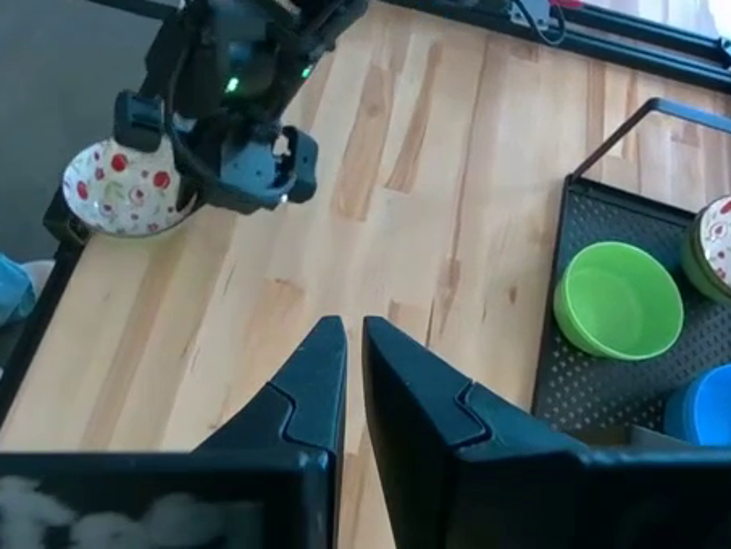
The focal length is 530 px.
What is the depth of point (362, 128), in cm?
62.7
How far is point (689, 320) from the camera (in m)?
0.569
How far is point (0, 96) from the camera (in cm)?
158.0
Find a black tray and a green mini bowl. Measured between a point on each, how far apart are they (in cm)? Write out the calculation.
Black tray: at (597, 393), depth ~ 52.8 cm
Green mini bowl: at (615, 296), depth ~ 56.0 cm
Offset across the image ~ 10.2 cm
Depth offset = 56.0 - 52.8 = 3.2 cm
Distance = sqrt(offset across the image**2 + depth offset**2) = sqrt(10.2**2 + 3.2**2) = 10.7 cm
